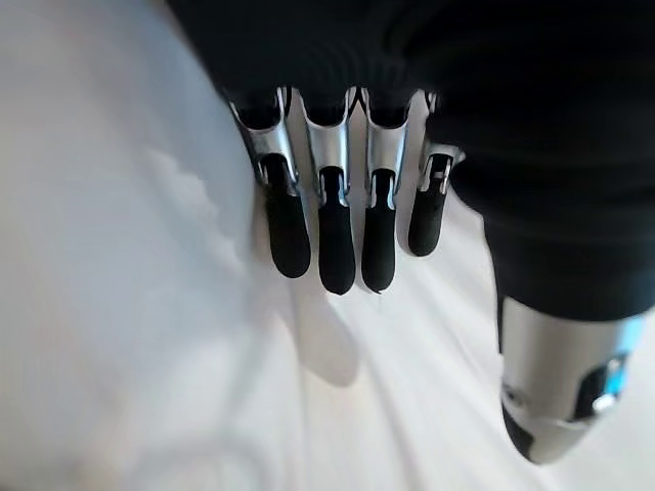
Operator: The spot at pixel (20, 331) and the spot at pixel (8, 418): distance?
Options: 3.5 centimetres | 1.0 centimetres | 1.9 centimetres | 6.5 centimetres
Robot: 3.5 centimetres
Operator: If you measured straight from the spot at pixel (498, 218) to the spot at pixel (64, 467) with a ruler, what would you get?
Options: 32.2 centimetres | 18.7 centimetres
Robot: 18.7 centimetres
Operator: Kindly provide the distance between the spot at pixel (201, 34) and the spot at pixel (566, 211).
Options: 4.4 centimetres | 7.6 centimetres
Robot: 7.6 centimetres
Operator: Is the spot at pixel (40, 368) at a shallower depth than the spot at pixel (566, 211)?
Options: No | Yes
Robot: No
Operator: Depth reading at the spot at pixel (201, 34)?
Options: 6.5 centimetres | 11.4 centimetres | 2.1 centimetres | 3.7 centimetres
Robot: 6.5 centimetres
